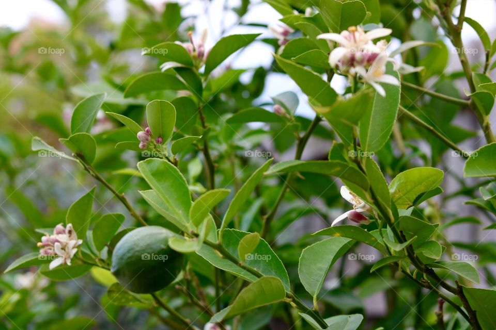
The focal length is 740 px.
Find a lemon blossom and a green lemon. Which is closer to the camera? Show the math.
Lemon blossom: pixel (60, 245), depth: about 62.8 cm
Green lemon: pixel (146, 260), depth: about 55.9 cm
Compare the depths: 55.9 < 62.8
Closer: green lemon
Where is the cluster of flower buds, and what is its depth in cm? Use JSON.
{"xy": [361, 55], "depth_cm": 50.3}
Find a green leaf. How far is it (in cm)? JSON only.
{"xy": [323, 169], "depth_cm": 50.2}
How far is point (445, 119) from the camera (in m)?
0.869
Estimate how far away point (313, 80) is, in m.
0.502
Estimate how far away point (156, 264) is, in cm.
56.5
